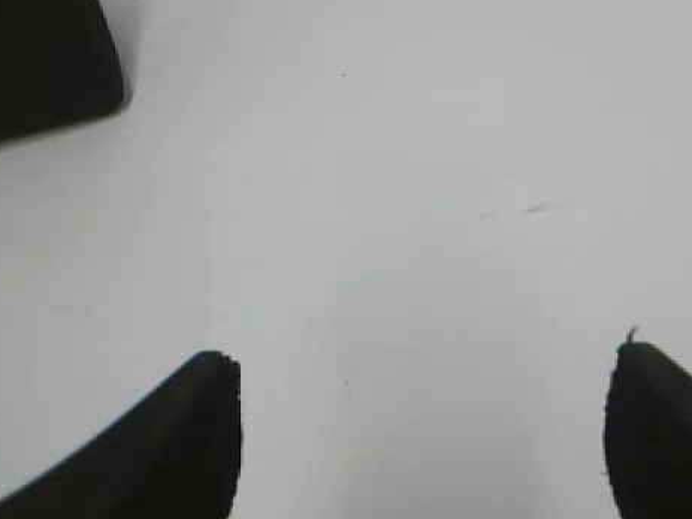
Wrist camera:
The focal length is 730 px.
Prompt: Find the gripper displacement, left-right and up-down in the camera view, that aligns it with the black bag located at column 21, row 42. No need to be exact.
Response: Needs 19 cm left and 2 cm up to point at the black bag located at column 21, row 42.

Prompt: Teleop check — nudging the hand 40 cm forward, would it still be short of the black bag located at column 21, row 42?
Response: No

